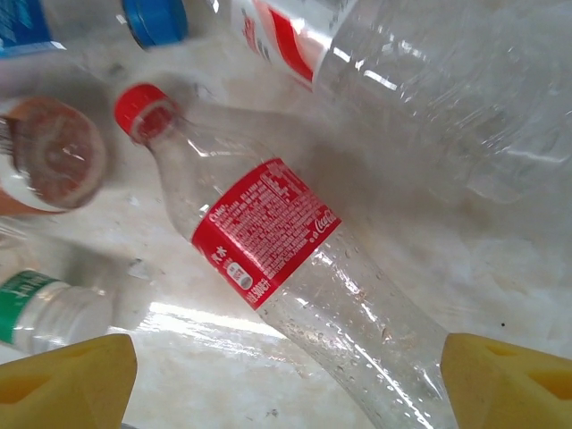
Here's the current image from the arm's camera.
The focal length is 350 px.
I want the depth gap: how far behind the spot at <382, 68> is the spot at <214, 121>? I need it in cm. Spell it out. Six centimetres.
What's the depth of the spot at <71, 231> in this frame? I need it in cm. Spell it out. Twenty-two centimetres.
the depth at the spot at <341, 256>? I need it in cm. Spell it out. Fifteen centimetres.
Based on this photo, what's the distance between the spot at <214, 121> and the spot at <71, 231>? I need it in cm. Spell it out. Eleven centimetres.
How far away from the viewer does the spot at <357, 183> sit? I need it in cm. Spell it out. Twenty centimetres.
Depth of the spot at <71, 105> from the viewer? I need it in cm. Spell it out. Twenty-two centimetres.
